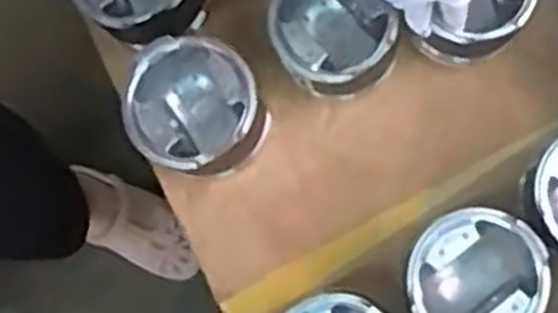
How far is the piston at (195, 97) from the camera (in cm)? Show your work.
Edge pixels: (121, 110), (267, 110)
Real size ≈ 11.4 cm
Size in the image = 267 − 121 = 146 px
Focal length ≈ 880 px
Distance = focal length × real size ÷ size in the image = 880 × 11.4 ÷ 146 = 68.7 cm
